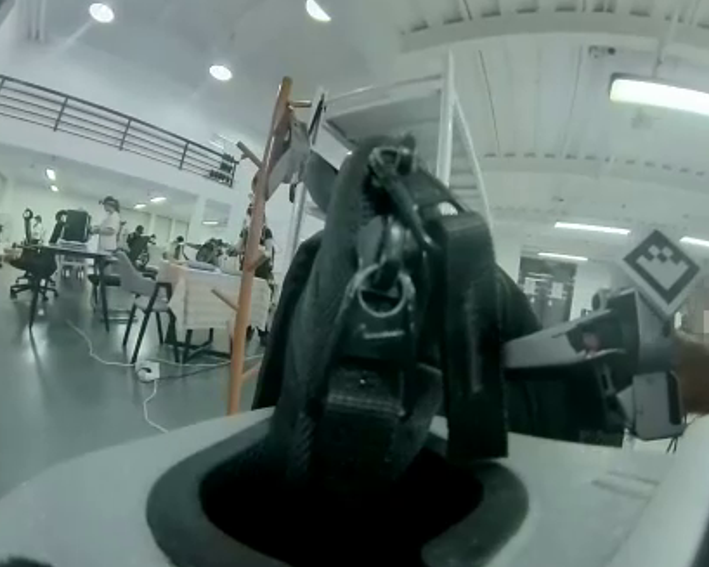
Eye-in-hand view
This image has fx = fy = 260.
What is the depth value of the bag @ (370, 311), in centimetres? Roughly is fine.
Estimated at 7 cm.
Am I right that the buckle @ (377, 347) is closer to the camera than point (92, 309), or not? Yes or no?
Yes
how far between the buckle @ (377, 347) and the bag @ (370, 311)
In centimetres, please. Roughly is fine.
Roughly 1 cm in a straight line.
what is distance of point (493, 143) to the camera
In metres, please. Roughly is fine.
Close to 2.68 m.
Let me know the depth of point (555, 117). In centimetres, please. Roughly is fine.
Somewhere near 192 cm.
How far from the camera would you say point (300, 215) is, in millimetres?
1056 mm, roughly.
